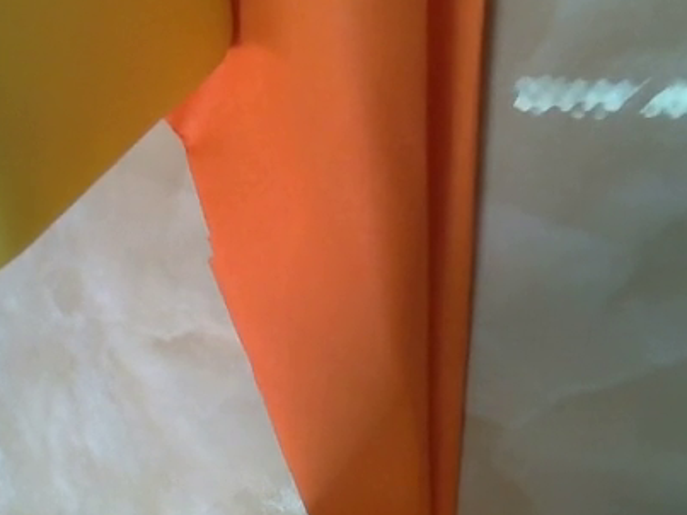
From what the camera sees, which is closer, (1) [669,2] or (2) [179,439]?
(1) [669,2]

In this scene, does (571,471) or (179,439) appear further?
(179,439)

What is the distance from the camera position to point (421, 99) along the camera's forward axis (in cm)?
6.3

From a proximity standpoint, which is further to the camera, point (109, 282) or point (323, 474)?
point (109, 282)

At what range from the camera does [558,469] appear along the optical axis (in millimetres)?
63

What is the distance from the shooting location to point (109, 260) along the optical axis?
0.105m

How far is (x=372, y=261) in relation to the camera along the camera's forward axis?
6.9cm

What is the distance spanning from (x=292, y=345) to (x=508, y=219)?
0.031 m

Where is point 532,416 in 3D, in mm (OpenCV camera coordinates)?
(18, 15, 64)

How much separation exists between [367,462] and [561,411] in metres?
0.025

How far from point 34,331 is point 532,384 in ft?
0.336

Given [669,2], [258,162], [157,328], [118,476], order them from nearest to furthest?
[669,2] < [258,162] < [157,328] < [118,476]

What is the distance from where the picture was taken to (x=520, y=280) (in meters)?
0.062

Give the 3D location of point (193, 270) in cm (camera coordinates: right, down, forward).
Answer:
(-2.1, 0.2, 9.2)

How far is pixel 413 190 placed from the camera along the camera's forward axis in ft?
0.215

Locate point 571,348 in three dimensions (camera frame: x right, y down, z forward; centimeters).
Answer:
(2.0, 0.8, 6.0)

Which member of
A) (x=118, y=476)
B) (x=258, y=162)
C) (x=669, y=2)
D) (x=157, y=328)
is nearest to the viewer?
(x=669, y=2)

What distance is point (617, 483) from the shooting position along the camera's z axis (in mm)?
60

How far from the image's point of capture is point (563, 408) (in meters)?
0.062

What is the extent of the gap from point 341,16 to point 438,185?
18mm

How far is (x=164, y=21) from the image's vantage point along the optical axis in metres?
0.061

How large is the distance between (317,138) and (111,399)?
71 millimetres
